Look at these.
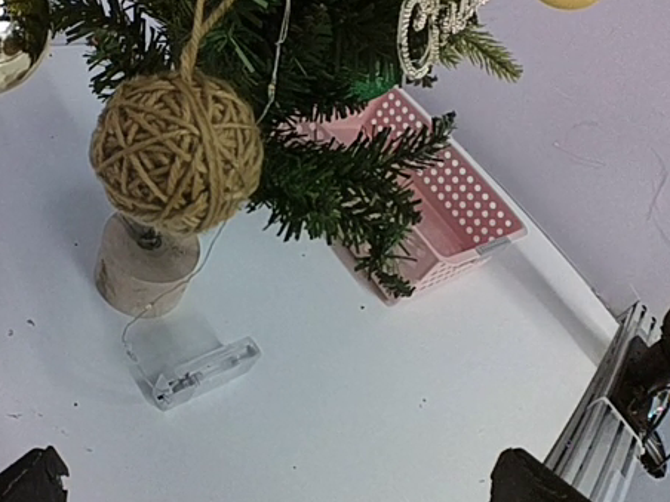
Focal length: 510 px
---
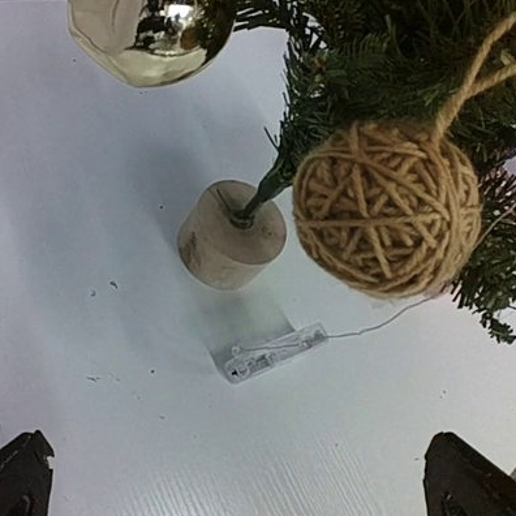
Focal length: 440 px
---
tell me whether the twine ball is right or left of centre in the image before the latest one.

left

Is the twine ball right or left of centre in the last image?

right

